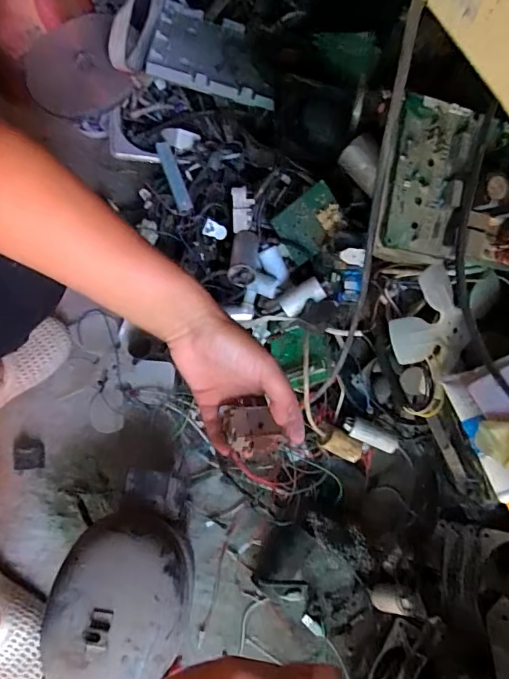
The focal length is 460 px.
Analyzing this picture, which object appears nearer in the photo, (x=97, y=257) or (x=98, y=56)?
(x=97, y=257)

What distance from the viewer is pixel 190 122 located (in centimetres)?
70.3

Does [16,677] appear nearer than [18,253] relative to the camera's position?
No

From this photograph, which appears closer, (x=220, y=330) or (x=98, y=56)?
(x=220, y=330)

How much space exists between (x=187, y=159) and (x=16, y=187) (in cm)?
42.2

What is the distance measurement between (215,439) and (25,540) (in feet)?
1.390

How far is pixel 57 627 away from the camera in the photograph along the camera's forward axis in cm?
46.0

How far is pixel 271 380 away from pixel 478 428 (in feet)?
0.705

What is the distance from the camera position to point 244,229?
24.65 inches

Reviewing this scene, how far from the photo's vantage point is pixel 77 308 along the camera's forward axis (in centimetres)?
73.7

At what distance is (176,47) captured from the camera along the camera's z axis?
2.151 ft

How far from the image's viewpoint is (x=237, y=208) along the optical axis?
2.033 feet

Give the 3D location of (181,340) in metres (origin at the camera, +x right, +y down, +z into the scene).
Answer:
(-0.059, 0.001, 0.371)

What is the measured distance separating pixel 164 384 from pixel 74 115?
0.426 metres

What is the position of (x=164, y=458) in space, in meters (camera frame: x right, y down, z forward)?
(-0.131, 0.173, 0.668)

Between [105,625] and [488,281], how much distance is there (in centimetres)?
55.7

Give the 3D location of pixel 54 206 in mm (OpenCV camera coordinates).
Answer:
(-145, -96, 331)

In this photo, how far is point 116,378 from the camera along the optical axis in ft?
2.260

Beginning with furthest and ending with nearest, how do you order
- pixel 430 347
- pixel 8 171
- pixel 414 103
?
pixel 430 347 > pixel 414 103 > pixel 8 171

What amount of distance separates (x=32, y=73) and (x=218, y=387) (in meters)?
0.625

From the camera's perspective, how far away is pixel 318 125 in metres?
0.626

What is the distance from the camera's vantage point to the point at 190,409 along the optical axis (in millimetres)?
664

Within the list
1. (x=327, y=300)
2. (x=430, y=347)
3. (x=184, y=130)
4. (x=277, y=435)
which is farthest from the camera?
(x=184, y=130)
